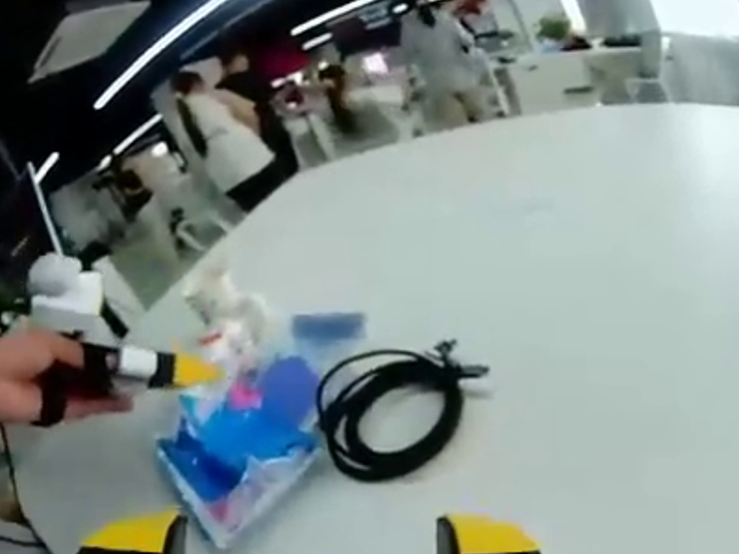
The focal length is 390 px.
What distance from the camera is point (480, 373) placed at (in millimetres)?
264

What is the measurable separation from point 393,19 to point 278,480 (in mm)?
3328

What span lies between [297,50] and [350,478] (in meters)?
4.017

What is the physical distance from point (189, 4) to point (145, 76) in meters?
1.158

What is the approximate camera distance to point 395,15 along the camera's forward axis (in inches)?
104.87

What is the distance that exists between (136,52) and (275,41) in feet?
4.897

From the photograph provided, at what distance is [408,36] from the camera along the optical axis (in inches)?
97.63

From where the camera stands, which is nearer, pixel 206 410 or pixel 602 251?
pixel 206 410

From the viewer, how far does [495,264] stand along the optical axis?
409 mm

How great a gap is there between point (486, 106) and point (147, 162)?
11.287 ft

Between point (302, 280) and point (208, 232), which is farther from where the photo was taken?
point (208, 232)

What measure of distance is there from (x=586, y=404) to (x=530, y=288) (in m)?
0.145

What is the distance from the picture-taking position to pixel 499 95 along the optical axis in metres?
2.669

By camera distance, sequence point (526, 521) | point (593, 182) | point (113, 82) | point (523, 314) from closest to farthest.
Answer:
point (526, 521) → point (523, 314) → point (593, 182) → point (113, 82)

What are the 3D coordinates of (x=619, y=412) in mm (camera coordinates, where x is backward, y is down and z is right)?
(-213, 80, 172)

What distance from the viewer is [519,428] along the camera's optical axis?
235 mm

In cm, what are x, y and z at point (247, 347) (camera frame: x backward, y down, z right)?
(-40.9, 7.6, -13.3)

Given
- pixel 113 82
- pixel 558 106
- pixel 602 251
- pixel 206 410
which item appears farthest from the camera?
pixel 113 82

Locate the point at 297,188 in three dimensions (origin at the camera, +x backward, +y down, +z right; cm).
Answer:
(-106.3, -25.0, -19.3)

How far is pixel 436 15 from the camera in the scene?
7.411 feet

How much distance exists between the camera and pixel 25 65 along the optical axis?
1.835 m

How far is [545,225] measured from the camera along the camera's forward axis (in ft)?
1.451
